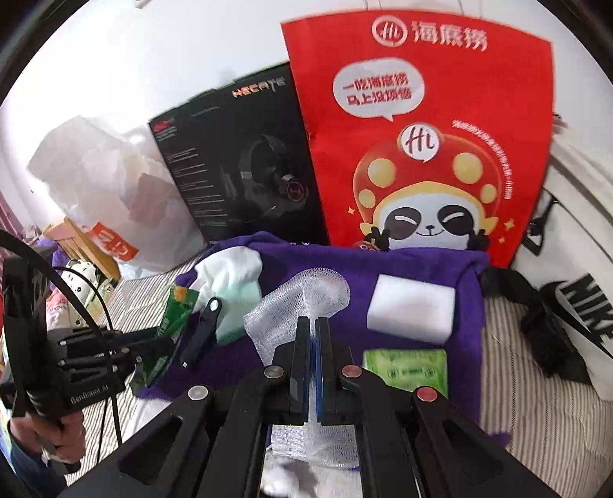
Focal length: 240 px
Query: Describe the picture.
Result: Black gripper fingers reach over a purple cloth holding assorted small items, with a red panda-print bag and a black headset box behind and a hand holding another device at the left.
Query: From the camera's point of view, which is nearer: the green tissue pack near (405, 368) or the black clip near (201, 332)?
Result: The green tissue pack is the nearer one.
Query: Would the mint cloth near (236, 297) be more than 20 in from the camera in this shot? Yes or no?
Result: no
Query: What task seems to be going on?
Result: Someone seems to be using grippers to handle or sort small items on a purple cloth.
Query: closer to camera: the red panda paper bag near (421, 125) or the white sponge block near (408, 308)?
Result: Pretty sure it's the red panda paper bag.
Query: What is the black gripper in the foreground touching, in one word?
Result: Mesh
